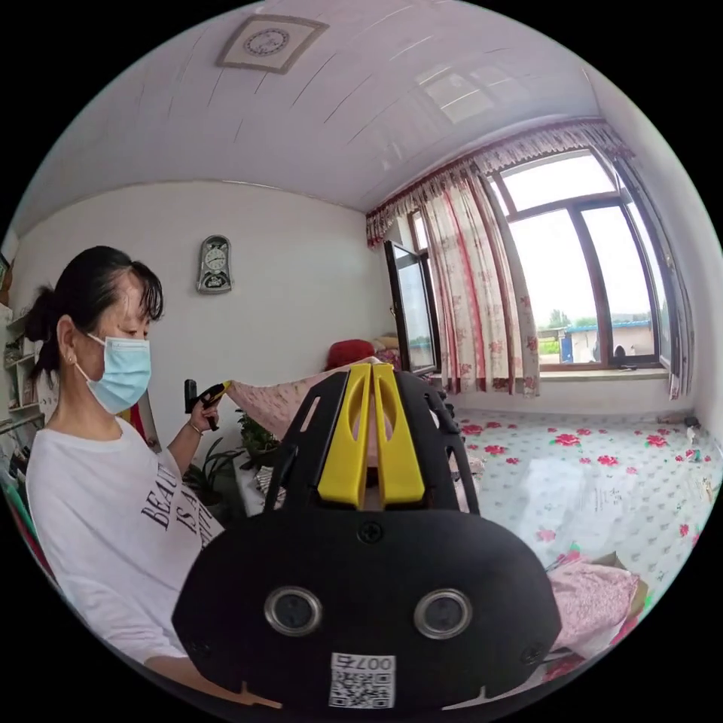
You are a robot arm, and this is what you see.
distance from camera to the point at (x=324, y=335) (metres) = 2.07
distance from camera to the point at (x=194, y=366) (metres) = 1.37
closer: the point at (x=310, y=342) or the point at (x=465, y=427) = point at (x=465, y=427)
